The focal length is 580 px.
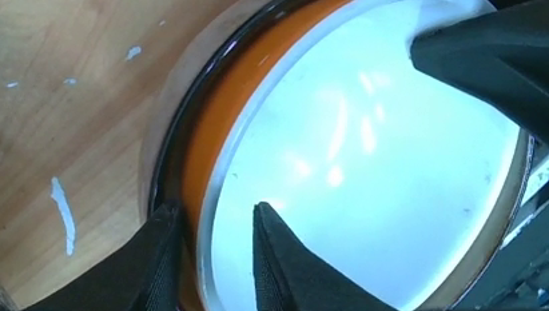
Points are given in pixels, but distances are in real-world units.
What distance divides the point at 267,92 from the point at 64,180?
0.127 meters

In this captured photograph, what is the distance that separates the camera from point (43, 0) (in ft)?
0.656

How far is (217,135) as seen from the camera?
0.129 m

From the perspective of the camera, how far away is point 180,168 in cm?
13.6

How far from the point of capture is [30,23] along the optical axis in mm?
201

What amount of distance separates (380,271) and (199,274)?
83 mm

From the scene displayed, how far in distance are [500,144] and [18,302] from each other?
0.638ft

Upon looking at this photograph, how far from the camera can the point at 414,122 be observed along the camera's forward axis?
0.202 meters

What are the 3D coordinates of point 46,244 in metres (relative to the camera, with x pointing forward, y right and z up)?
(0.227, -0.093, -0.036)

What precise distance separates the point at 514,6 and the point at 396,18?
35mm

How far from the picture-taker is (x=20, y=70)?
20.4 cm

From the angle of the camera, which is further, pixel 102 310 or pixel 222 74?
pixel 222 74

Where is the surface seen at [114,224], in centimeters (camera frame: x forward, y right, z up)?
(23.3, -6.6, -2.9)

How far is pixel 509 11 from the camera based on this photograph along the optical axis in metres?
0.152

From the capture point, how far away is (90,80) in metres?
0.213

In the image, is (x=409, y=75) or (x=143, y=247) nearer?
(x=143, y=247)

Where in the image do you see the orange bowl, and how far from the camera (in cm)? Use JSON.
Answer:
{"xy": [365, 148], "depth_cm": 20.6}

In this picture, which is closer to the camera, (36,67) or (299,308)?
(299,308)
